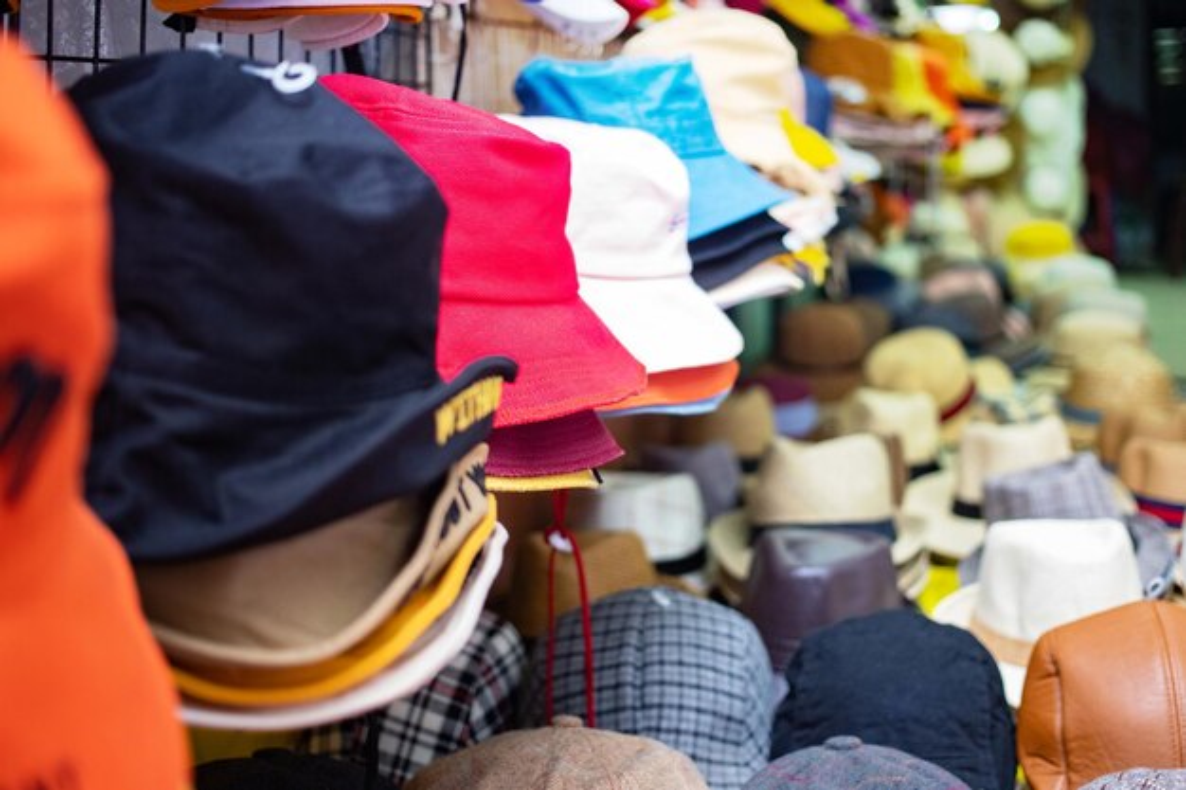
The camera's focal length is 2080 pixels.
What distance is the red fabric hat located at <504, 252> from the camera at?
4.2 feet
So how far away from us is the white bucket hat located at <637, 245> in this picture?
4.9 feet
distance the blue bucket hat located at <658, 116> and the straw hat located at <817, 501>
2.3 feet
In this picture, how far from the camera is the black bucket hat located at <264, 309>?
3.2 feet
